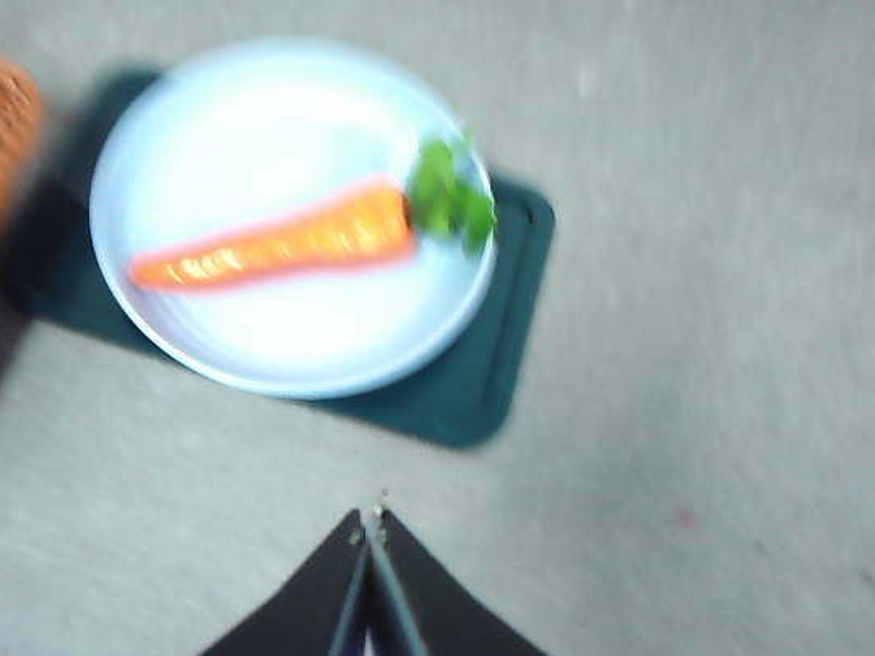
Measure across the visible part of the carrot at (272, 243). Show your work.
Physical span ≈ 13.5 cm
Edges: (131, 275), (407, 213)
Span in the image = √((407 − 131)² + (275 − 213)²) = 283 px
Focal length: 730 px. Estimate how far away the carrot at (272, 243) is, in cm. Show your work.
Distance from the camera = focal length × physical span ÷ span in the image = 730 × 13.5 ÷ 283 = 34.8 cm
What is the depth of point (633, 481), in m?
0.36
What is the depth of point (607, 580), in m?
0.34
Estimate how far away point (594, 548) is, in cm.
34.4
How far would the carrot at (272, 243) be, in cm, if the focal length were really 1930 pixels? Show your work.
Distance from the camera = focal length × physical span ÷ span in the image = 1930 × 13.5 ÷ 283 = 92.1 cm
